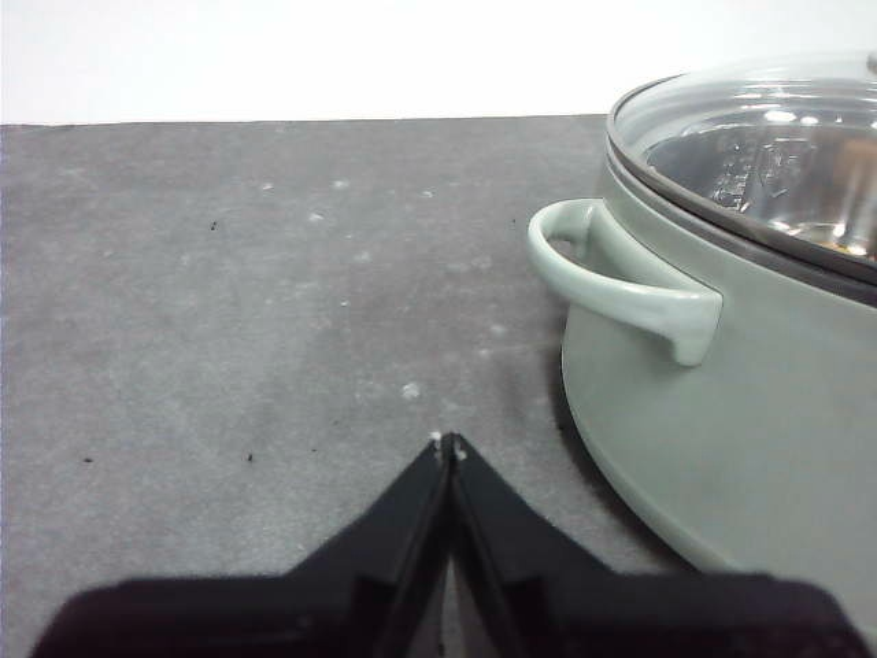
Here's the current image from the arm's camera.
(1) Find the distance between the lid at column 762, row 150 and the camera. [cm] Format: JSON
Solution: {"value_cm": 31.1}
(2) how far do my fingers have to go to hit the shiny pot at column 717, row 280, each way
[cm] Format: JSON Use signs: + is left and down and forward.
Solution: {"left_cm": -7.3, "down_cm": -2.5, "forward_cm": 4.9}
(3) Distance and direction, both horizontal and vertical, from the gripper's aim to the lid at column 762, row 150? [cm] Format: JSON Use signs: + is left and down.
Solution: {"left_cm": -15.6, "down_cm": -4.7}
